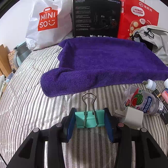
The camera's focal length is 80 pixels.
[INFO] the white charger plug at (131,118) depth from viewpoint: 9 centimeters
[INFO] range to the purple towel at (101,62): 20 centimeters
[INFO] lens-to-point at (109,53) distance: 23 centimeters
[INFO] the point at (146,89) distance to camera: 14 centimeters
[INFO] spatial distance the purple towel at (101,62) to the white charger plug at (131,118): 16 centimeters
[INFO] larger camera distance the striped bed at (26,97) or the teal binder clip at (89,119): The striped bed
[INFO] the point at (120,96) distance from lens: 14 centimeters
